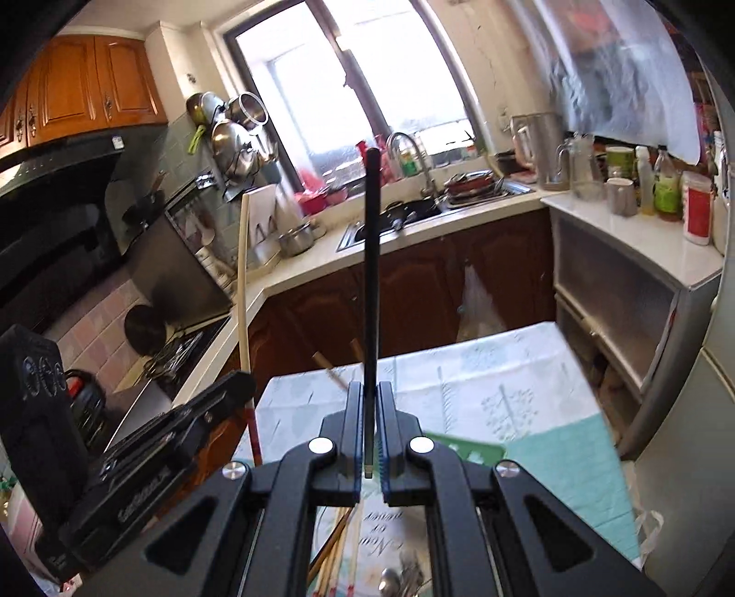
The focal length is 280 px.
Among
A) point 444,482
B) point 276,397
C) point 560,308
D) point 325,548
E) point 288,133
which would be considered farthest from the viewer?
point 288,133

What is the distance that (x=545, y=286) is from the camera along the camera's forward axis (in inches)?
35.92

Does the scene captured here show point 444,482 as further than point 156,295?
No

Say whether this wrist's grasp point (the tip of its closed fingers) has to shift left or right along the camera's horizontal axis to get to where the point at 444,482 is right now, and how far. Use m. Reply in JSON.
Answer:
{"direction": "right", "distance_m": 0.019}

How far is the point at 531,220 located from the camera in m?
0.795

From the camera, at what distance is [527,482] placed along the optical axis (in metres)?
0.059

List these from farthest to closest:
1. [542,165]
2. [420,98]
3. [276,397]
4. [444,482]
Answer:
[420,98], [542,165], [276,397], [444,482]

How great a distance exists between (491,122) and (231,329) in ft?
4.701

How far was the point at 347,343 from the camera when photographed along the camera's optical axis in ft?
3.604

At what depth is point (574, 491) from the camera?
218mm

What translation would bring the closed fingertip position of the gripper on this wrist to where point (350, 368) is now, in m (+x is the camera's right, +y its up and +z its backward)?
(-0.039, -0.073, -0.458)

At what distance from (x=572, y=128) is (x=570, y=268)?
57.2 cm

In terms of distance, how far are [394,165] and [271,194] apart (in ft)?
2.013

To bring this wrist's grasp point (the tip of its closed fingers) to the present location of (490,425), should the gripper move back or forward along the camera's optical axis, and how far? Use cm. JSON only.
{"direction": "forward", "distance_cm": 22.5}

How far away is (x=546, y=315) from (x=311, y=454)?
1160 millimetres

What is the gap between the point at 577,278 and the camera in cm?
69.6

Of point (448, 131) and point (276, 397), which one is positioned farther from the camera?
point (448, 131)

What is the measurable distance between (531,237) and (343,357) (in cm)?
85.3

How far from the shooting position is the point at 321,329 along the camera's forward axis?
1.073 meters

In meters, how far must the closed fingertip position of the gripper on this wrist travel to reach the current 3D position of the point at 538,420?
0.325

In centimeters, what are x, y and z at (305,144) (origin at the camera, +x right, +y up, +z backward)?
(-35.1, 95.2, -131.6)

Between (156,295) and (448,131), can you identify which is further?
(448,131)

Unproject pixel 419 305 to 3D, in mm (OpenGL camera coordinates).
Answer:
(180, 41, -998)

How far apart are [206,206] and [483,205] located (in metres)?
1.087

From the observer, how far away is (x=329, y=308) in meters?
1.024

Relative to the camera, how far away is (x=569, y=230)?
25.83 inches

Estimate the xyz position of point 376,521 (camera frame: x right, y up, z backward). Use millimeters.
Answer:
(10, -266, -295)
